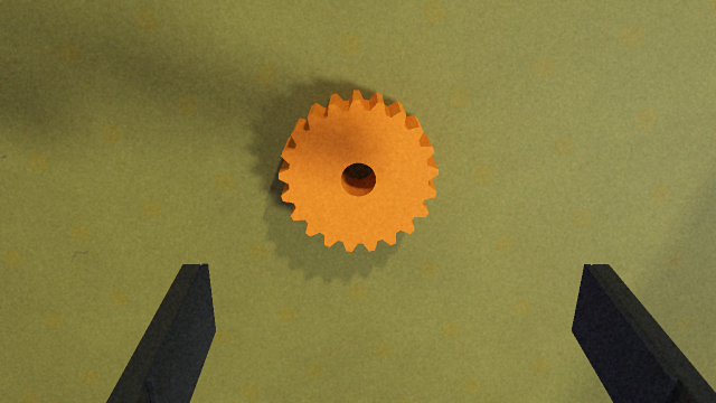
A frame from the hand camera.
What distance separates the gear located at x=367, y=196 from the point at x=303, y=7? Answer in a sentence. -> Measured point to point, the gear located at x=367, y=196 and the point at x=303, y=7 are 6.9 cm apart.
What's the depth to the point at x=531, y=327? Answer in a sentence. -> The range from the camera to the point at x=531, y=327 is 23.9 cm.
Depth of the gear located at x=367, y=196 from the viewer? Answer in a sentence. -> The gear located at x=367, y=196 sits 19.6 cm from the camera.
distance from camera to the point at x=57, y=95? Answer in a sentence. -> The point at x=57, y=95 appears at a camera distance of 20.3 cm.
The point at x=606, y=141 — depth? Answer in a sentence. -> The camera sees the point at x=606, y=141 at a depth of 20.9 cm.
What is the distance between the point at x=76, y=86 and the point at x=606, y=141, measured point to point? Answer in a sentence. -> From the point at x=76, y=86 to the point at x=606, y=141 it is 19.7 cm.
When you look at this photo, can you tell me which of the two, the point at x=512, y=309 or the point at x=303, y=7, is positioned farther away from the camera that took it? Answer in a sentence. -> Of the point at x=512, y=309 and the point at x=303, y=7, the one with the larger depth is the point at x=512, y=309.
How much distance separates the camera from the point at x=76, y=86? Answer in a sentence. -> The distance from the camera to the point at x=76, y=86 is 20.2 cm.
